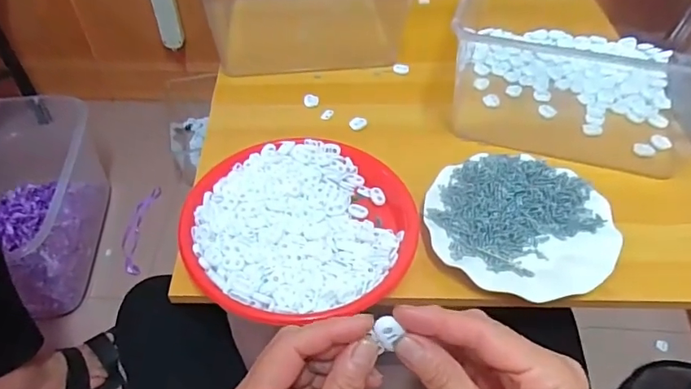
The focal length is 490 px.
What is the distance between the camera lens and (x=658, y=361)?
0.920 meters

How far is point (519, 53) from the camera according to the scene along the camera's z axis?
2.343ft

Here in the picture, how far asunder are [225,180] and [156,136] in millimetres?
945

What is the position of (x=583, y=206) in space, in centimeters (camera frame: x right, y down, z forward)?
(24.3, 1.4, 53.9)

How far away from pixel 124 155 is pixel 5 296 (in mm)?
686

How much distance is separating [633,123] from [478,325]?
51.3cm

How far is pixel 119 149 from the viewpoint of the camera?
4.234 ft

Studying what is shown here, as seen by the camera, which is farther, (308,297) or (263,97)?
(263,97)

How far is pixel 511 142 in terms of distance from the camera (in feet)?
2.069

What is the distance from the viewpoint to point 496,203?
1.770 ft

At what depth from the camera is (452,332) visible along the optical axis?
25.1 cm

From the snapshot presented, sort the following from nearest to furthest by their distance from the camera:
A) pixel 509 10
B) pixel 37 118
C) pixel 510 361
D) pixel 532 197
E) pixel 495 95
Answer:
pixel 510 361 → pixel 532 197 → pixel 495 95 → pixel 509 10 → pixel 37 118

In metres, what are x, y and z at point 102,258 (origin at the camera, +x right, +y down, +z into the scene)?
(-0.537, 0.141, 1.038)

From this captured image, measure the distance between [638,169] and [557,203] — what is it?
13.3 centimetres

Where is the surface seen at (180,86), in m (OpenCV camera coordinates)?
(-0.410, -0.263, 1.206)

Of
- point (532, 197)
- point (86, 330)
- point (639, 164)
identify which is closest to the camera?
point (532, 197)

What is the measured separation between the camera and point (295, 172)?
0.541 meters

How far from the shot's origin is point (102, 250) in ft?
3.443

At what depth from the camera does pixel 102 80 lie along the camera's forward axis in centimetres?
128.5

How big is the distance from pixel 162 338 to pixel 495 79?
1.742 feet

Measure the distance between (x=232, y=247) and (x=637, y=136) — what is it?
1.630ft

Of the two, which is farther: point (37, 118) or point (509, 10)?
point (37, 118)

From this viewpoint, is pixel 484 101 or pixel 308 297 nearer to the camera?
pixel 308 297
